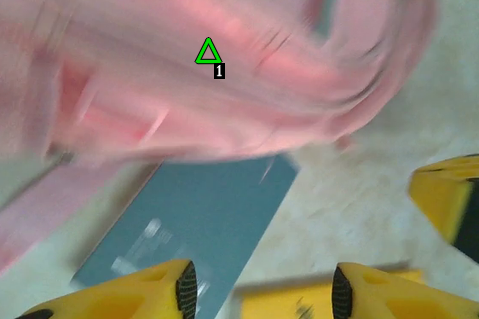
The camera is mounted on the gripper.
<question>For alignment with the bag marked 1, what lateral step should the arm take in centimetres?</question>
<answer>left 2.7 cm</answer>
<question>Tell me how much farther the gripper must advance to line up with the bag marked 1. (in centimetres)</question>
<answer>9.7 cm</answer>
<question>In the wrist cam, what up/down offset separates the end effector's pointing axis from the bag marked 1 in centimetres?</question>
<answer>up 4.7 cm</answer>
